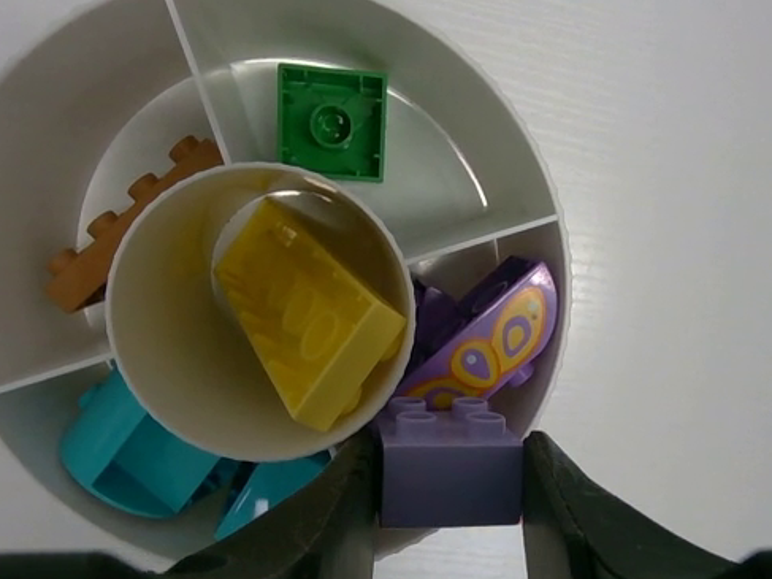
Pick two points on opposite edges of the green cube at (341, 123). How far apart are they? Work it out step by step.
True size: about 3.0 cm
Edges: (278, 120), (384, 125)
Apparent size = sqrt((384 - 278)^2 + (125 - 120)^2) = 106 px
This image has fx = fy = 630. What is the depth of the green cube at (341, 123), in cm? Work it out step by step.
Distance from the camera = focal length * true size / apparent size = 630 * 3.0 / 106 = 17.8 cm
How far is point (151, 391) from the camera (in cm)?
12.6
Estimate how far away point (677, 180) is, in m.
0.257
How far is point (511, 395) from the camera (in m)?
0.178
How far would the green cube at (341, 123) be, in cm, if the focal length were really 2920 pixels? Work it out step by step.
Distance from the camera = focal length * true size / apparent size = 2920 * 3.0 / 106 = 82.6 cm
